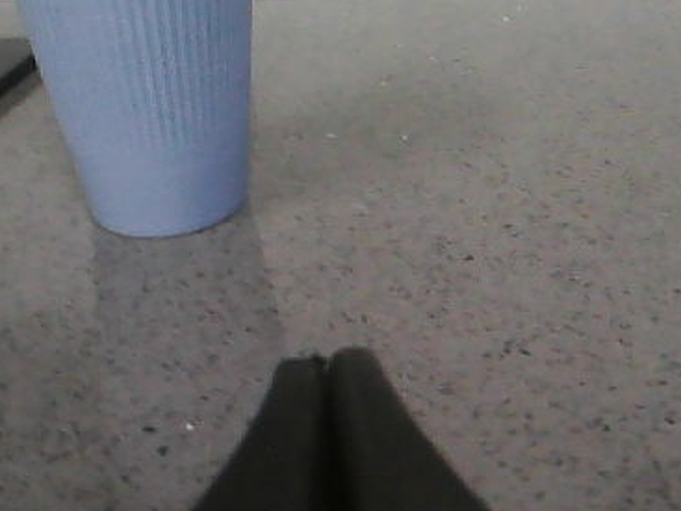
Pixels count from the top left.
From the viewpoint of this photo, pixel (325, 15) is 51 cm away.
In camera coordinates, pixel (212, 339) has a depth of 26 cm.
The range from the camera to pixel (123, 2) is 25 cm.
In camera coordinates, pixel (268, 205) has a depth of 32 cm.
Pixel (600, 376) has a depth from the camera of 24 cm.
